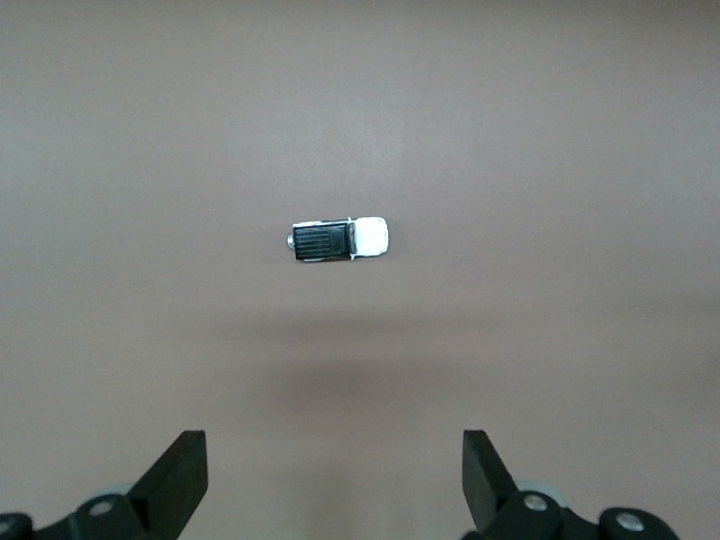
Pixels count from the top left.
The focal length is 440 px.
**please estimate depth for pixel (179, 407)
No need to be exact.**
63 centimeters

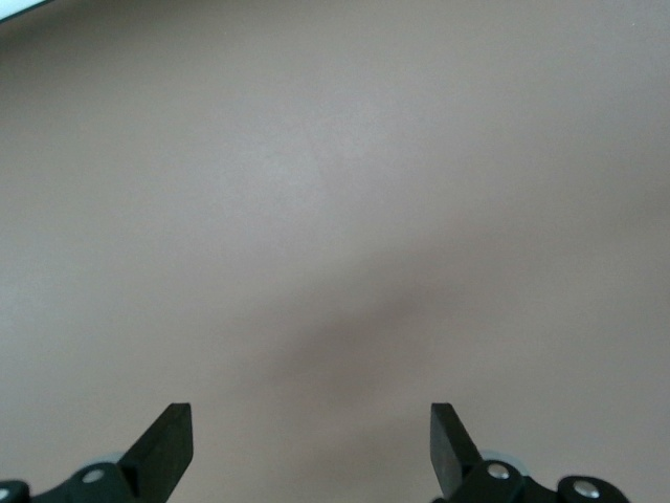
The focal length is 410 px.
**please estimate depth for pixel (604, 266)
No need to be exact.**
51 centimeters

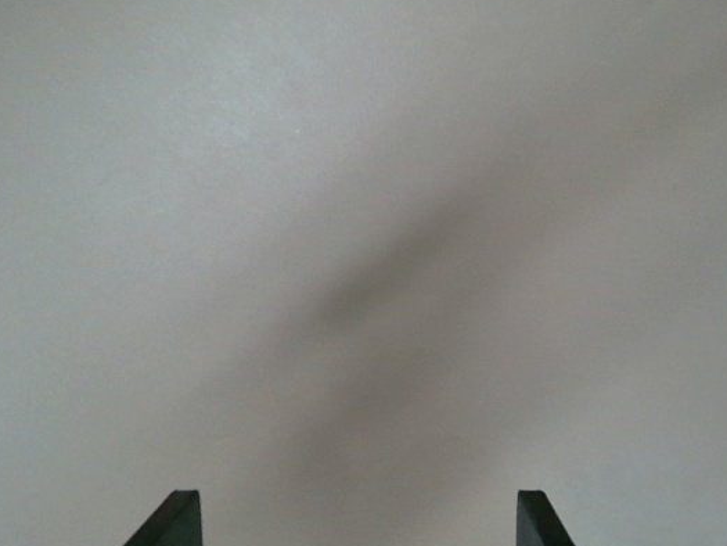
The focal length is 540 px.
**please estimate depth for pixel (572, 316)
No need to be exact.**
48 centimeters

